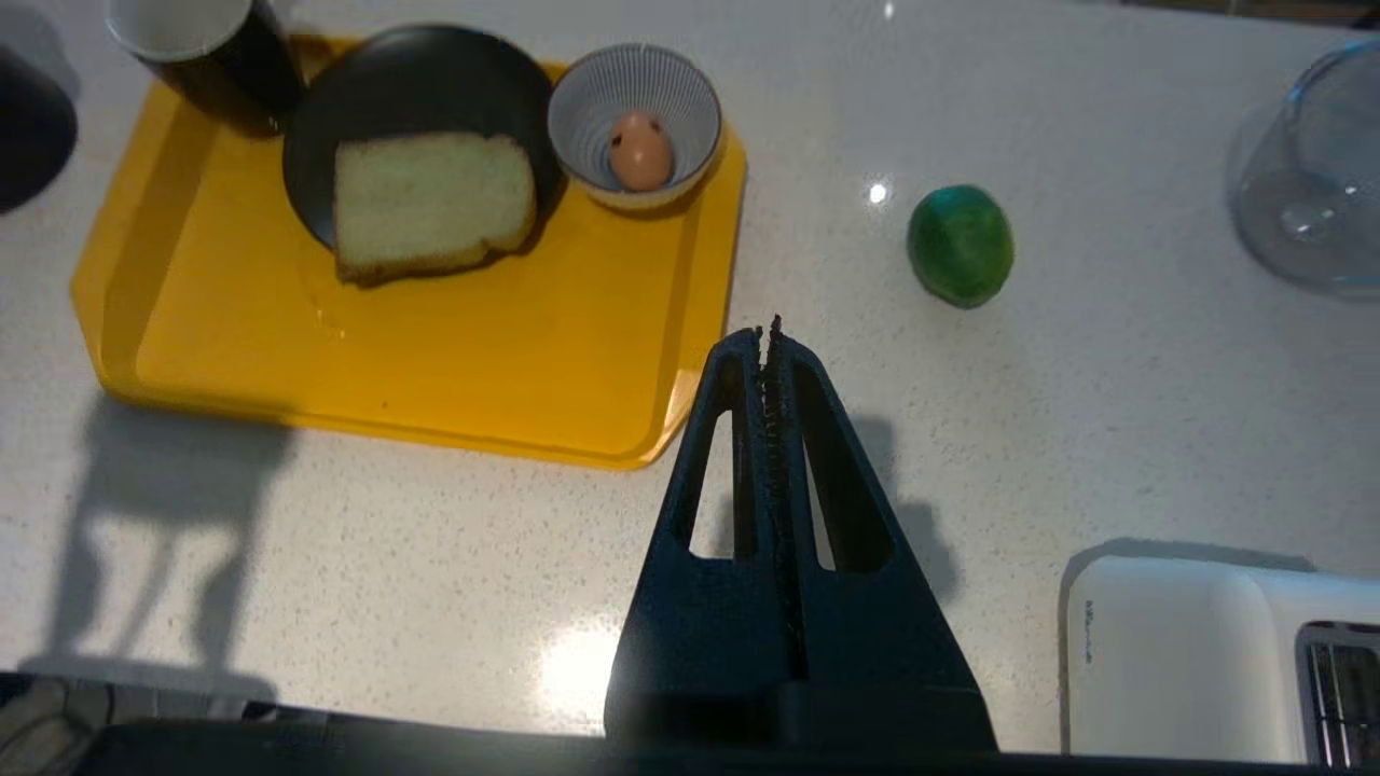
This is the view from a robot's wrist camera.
Input: Quick check: width of the lime? Answer in centimetres.
Output: I'd say 6.7 centimeters.
Input: Quick one: depth of the white toaster? Answer in centimetres.
Output: Looks like 30.4 centimeters.
Input: So how far is the white toaster from the lime? Answer in centimetres.
Output: My estimate is 26.1 centimeters.
